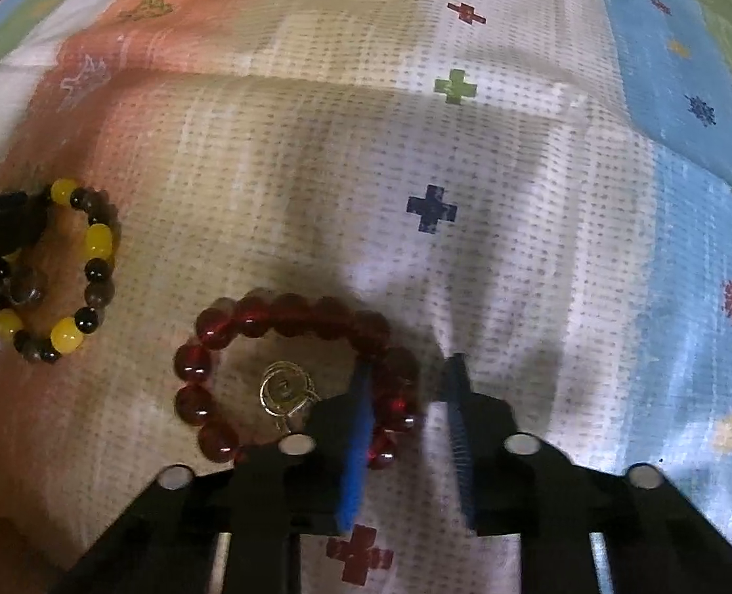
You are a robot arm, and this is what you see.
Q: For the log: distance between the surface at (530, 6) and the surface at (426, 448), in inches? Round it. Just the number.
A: 8
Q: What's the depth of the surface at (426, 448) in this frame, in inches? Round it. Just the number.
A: 4
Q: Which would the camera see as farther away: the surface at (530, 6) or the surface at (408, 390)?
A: surface at (530, 6)
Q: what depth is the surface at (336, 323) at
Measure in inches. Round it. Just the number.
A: 5
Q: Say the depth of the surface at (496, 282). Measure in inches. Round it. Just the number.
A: 5
